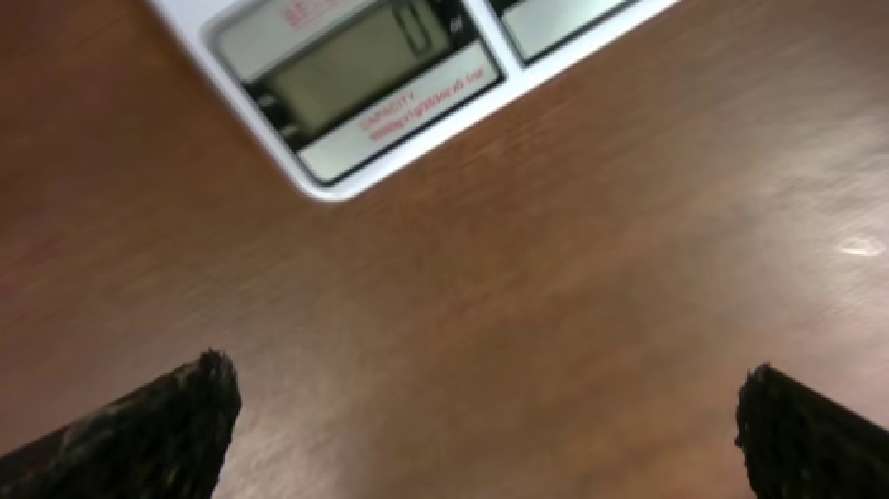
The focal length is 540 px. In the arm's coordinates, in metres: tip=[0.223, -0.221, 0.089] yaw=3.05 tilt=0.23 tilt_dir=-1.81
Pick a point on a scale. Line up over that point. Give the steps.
Scale: pixel (370, 19)
Going straight down, the gripper lands at: (486, 235)
Offset right in the image: about -0.034 m
Offset up in the image: about 0.071 m
Image right, in the arm's axes = (cos(yaw), sin(yaw)) = (cos(3.05), sin(3.05)) = (-0.996, 0.091)
Image up, in the arm's axes = (-sin(yaw), cos(yaw)) = (-0.091, -0.996)
Move = offset right * image right + offset up * image up = -0.034 * (-0.996, 0.091) + 0.071 * (-0.091, -0.996) = (0.027, -0.074) m
Goal = tip + move = (0.223, -0.221) + (0.027, -0.074) = (0.250, -0.295) m
Length of the move = sqrt(0.027^2 + (-0.074)^2) = 0.079 m
Lined up already (within 0.02 m)? 0.079 >= 0.02, so no
